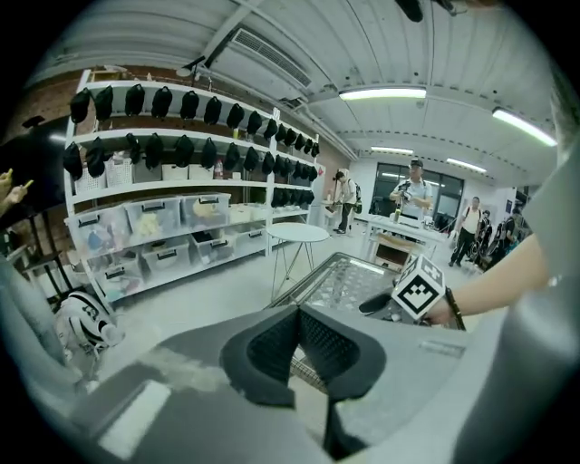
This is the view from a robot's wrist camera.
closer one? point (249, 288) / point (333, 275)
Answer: Point (333, 275).
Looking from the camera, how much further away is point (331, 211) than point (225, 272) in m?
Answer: Around 1.70 metres.
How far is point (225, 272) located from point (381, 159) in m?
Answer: Around 5.40 metres.
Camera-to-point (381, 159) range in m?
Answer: Around 3.81 metres.
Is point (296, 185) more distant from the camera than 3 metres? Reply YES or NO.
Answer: NO.
